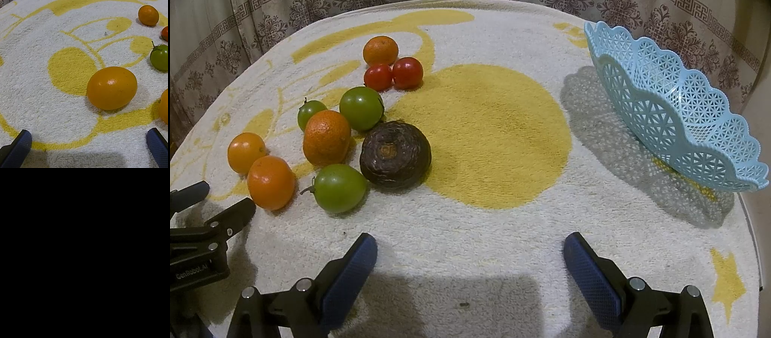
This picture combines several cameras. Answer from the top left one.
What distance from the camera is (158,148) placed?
0.082m

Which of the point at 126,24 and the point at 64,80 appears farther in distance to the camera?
the point at 126,24

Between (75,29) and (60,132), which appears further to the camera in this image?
(75,29)

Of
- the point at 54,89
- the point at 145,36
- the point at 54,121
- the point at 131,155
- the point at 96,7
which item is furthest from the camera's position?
the point at 96,7

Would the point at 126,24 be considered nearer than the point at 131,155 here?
No

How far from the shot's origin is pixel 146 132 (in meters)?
0.107

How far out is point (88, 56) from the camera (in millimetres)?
169

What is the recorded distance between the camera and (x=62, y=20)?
9.01 inches

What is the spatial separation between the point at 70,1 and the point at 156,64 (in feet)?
0.791

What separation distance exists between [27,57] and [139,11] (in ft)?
0.627

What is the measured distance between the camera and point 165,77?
0.141 meters

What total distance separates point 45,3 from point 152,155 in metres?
0.352

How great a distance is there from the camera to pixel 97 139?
10.8cm

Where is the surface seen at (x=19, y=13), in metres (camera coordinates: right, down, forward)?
(-0.155, -0.169, 0.280)

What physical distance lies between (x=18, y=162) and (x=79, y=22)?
215 mm

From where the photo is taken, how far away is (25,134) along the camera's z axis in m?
0.099

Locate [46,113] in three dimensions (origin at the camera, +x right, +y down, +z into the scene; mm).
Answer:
(-34, 27, 124)

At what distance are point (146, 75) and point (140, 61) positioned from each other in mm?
22

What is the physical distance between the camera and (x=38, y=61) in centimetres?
16.8

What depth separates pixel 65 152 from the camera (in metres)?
0.102

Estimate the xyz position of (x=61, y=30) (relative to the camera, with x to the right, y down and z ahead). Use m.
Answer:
(-0.035, -0.084, 0.209)

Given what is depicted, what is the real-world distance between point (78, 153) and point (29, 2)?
377 millimetres

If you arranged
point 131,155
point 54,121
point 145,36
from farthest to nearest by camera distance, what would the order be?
point 145,36 → point 54,121 → point 131,155
